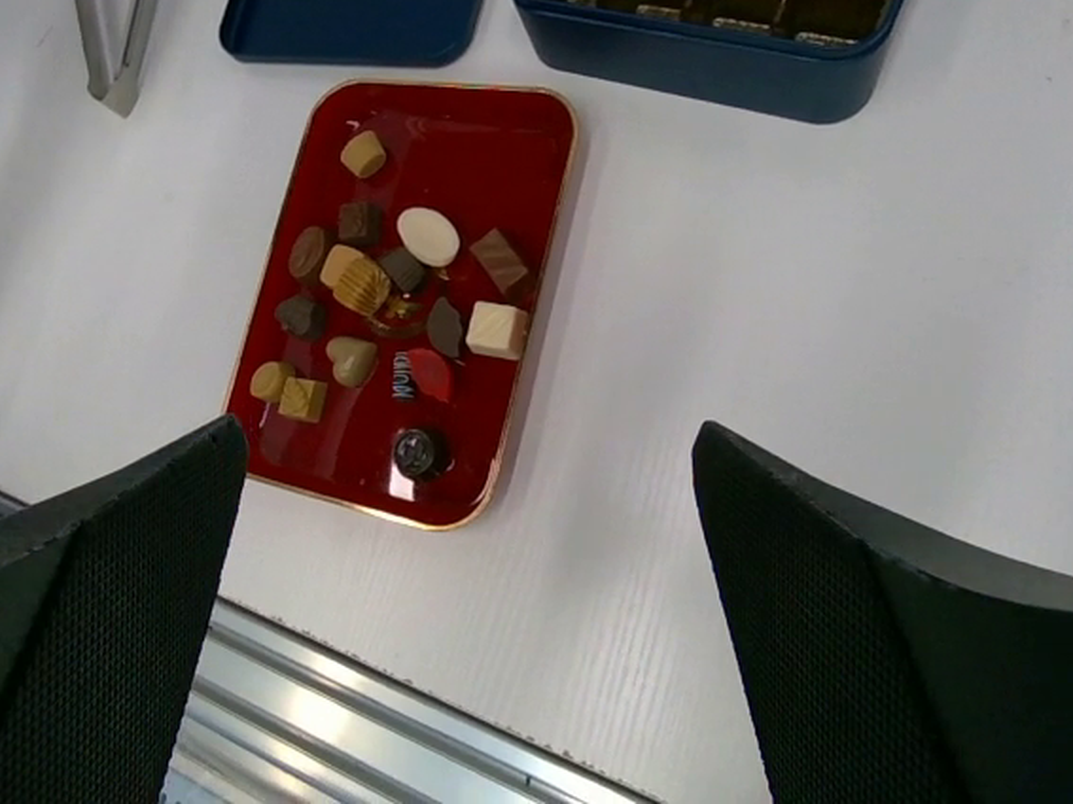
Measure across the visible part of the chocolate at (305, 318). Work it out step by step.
Real size ≈ 2.9 cm
Edges: (276, 309), (325, 325)
Size in the image = √((325 - 276)² + (325 - 309)²) = 52 px
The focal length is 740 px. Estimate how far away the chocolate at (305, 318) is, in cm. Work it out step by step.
Distance = focal length × real size / size in the image = 740 × 2.9 / 52 = 41.3 cm
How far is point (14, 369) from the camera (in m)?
0.503
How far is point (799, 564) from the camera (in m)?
0.101
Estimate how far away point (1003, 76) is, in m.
0.344
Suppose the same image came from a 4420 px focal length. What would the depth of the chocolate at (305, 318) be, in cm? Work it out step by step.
Distance = focal length × real size / size in the image = 4420 × 2.9 / 52 = 246.5 cm
